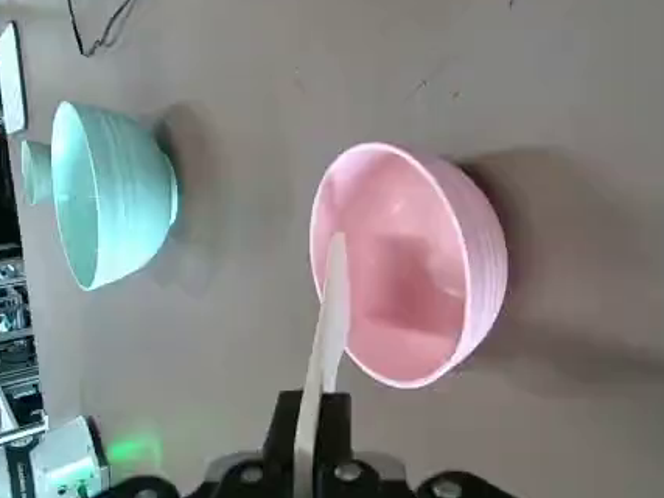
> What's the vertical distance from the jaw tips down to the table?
159 mm
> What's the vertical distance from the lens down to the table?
238 mm
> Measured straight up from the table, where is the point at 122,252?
76 mm
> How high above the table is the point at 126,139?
57 mm
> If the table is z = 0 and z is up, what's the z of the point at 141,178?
50 mm
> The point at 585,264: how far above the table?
0 mm
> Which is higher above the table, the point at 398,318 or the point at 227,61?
the point at 398,318
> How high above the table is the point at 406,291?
20 mm
